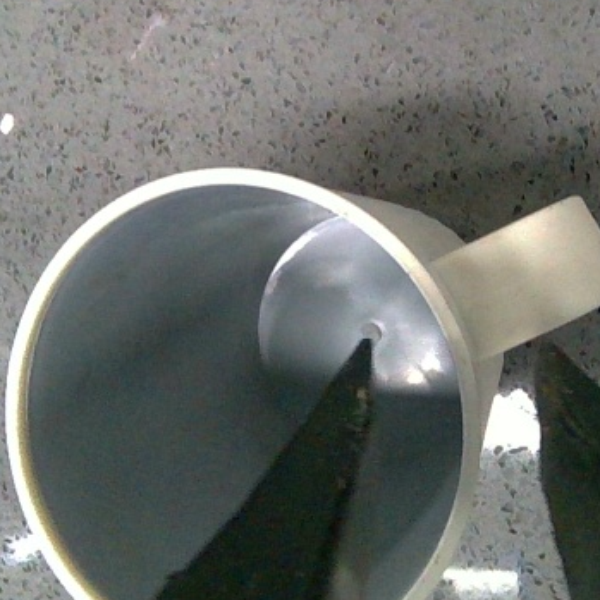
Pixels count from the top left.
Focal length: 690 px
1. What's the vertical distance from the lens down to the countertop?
19.4 centimeters.
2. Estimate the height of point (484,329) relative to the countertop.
8.4 centimeters.
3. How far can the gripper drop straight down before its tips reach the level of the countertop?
9.4 centimeters.
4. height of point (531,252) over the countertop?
8.3 centimeters.
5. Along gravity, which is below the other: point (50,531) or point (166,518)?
Point (166,518).
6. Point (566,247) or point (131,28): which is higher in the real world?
Point (566,247).
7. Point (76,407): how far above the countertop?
8.8 centimeters.
